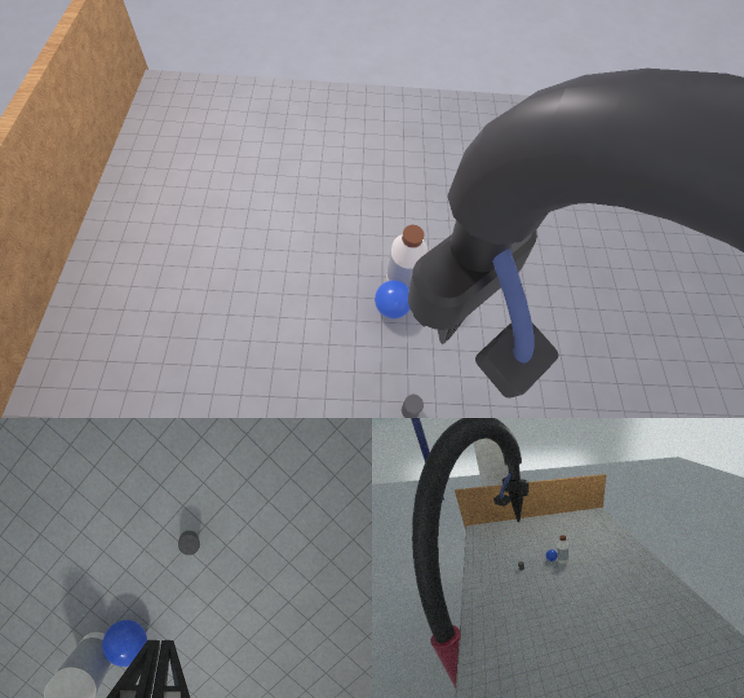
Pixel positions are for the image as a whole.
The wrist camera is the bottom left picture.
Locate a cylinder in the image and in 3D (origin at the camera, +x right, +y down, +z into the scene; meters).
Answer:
(189,543), at (0.004, -0.017, 0.306)

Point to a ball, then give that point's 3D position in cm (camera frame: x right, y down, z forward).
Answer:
(124, 642), at (-7.4, 10.1, 31.6)

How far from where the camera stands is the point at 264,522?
1.096 ft

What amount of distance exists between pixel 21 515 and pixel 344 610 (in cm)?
44.7

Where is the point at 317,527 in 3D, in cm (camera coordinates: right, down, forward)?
(16.9, -3.9, 33.5)

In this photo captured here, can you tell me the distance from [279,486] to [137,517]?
184 millimetres

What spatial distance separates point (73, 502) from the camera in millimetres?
333

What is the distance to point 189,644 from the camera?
0.373m

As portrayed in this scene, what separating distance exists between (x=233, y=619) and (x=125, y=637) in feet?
0.474

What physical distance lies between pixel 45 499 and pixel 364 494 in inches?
15.93

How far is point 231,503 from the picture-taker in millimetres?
330

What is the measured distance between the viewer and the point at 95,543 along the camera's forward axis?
34.4 centimetres

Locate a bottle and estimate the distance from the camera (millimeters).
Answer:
(73, 686), 275 millimeters

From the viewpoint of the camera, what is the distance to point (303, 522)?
1.094 ft

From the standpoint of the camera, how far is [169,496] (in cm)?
32.9

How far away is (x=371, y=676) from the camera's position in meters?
0.379

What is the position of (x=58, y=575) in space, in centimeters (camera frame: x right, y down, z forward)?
(-17.2, 2.4, 35.5)
